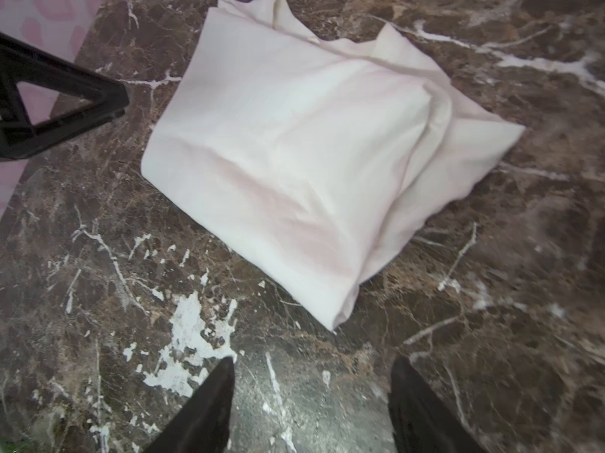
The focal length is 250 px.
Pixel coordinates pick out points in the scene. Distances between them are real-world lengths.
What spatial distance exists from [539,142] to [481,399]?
0.179 metres

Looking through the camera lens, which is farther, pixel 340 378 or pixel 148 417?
pixel 148 417

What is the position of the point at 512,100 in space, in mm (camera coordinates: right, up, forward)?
(167, 94, 197)

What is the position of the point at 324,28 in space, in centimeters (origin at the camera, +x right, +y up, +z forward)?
(2.5, 20.9, 28.7)

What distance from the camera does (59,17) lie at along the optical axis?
48.8cm

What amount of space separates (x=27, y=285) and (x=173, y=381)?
0.321 meters

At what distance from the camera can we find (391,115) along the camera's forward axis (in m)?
0.184

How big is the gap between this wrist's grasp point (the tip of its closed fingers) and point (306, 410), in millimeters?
147

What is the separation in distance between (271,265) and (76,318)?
306mm

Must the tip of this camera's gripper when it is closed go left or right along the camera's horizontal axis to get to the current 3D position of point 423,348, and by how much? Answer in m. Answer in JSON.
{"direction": "right", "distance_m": 0.087}

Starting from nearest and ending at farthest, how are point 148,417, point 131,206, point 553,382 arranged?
point 553,382 → point 148,417 → point 131,206

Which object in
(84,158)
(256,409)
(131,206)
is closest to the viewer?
(256,409)

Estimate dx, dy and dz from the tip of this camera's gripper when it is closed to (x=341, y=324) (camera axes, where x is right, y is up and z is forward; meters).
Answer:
(0.030, -0.026, 0.118)

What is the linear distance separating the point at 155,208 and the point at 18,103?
17.7cm

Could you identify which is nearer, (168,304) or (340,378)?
(340,378)

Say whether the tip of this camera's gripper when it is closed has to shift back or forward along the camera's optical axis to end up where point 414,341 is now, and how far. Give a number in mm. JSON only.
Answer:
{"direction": "forward", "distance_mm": 96}

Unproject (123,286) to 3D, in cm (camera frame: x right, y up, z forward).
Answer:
(-22.0, -6.9, 31.9)

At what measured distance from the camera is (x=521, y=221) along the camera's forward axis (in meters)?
0.180

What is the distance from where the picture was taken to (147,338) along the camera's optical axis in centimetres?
28.9

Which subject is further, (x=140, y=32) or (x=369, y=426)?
(x=140, y=32)

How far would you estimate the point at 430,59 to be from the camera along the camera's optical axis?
8.51 inches

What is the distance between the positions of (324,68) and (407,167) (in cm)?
12.6

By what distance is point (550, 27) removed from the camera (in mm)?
197

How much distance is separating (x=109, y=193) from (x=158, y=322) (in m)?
0.199

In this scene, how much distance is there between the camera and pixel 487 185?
192 millimetres

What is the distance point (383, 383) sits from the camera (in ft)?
0.633

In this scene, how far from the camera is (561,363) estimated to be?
15.7cm
